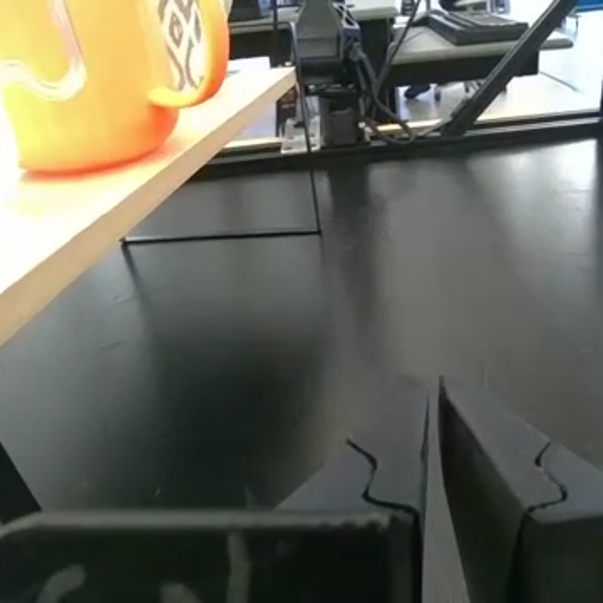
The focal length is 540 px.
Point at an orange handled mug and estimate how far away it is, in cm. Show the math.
Location: (79, 61)
Opposite edges: (4, 86), (220, 86)
Size in the image = 220 − 4 = 216 px
Physical size ≈ 7.5 cm
Distance from the camera = focal length × physical size ÷ size in the image = 540 × 7.5 ÷ 216 = 18.8 cm
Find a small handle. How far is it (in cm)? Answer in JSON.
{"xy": [164, 97], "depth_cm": 22.3}
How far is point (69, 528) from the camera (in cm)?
3.4
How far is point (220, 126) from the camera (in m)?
0.296
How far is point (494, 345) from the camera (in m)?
0.344
